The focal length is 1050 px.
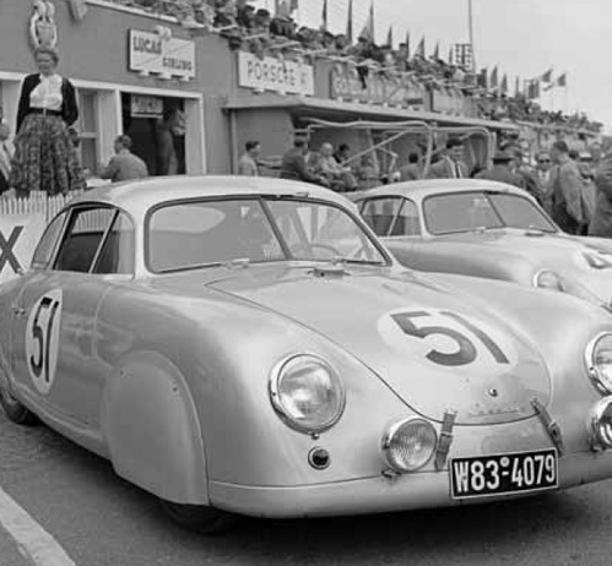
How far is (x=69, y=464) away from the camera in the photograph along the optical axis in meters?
4.69

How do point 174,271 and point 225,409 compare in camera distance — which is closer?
point 225,409

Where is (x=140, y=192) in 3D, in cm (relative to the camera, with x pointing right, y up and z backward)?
(-73, 40, -467)

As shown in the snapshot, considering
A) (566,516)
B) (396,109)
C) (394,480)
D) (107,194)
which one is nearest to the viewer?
(394,480)

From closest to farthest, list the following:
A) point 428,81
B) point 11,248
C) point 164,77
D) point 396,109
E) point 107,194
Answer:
1. point 107,194
2. point 11,248
3. point 164,77
4. point 396,109
5. point 428,81

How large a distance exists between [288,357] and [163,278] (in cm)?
108

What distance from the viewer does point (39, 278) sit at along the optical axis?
16.6 feet

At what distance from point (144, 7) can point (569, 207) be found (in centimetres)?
716

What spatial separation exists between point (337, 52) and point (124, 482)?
1807 centimetres

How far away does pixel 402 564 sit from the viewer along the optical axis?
11.1 ft

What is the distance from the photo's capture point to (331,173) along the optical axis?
588 inches

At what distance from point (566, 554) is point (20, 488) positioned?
2227mm

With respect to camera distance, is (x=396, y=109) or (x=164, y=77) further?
(x=396, y=109)

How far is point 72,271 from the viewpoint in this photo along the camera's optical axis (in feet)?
16.0

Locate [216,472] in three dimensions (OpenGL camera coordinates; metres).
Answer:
(-0.28, -0.60, -3.33)

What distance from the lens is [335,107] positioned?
1868 cm

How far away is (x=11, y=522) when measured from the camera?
12.8 ft

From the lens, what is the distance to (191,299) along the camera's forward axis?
3785mm

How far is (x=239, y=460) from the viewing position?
10.7 feet

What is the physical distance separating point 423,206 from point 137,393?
14.5ft

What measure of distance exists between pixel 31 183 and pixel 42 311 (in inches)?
204

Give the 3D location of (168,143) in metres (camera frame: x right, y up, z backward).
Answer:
(-2.10, 2.13, -16.12)
